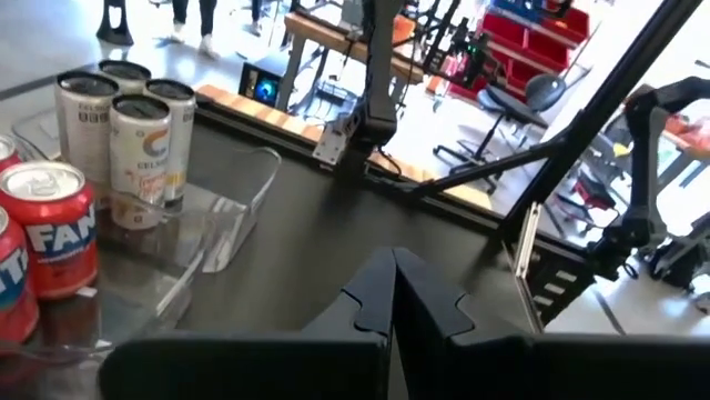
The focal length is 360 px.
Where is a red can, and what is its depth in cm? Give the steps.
Pixel: (46, 189)
Edge pixels: (32, 162), (81, 287)
Apparent size = √((81 - 32)² + (287 - 162)²) = 134 px
Physical size ≈ 12.8 cm
Depth = focal length × physical size / apparent size = 360 × 12.8 / 134 = 34.4 cm
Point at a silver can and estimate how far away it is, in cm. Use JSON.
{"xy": [127, 72], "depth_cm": 49.3}
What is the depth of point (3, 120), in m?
1.68
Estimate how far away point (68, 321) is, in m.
0.34
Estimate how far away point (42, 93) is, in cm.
195.2
